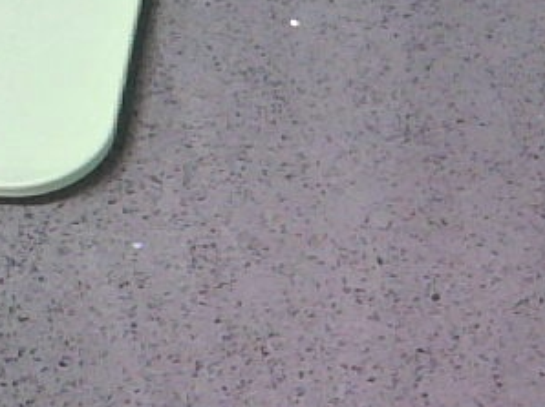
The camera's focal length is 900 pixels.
- The point at column 335, row 336 further away than the point at column 22, row 146?
= no
- What's the range from the camera to the point at column 335, row 2 (inches)?
= 17.6
- What's the camera's distance to the point at column 434, row 272 (inches)?
= 13.6
- What's the distance to the point at column 406, row 252 from the camera position (inches)?
= 13.8
- How far from the point at column 22, row 146 is the point at column 112, row 322 (inches)?
= 3.7
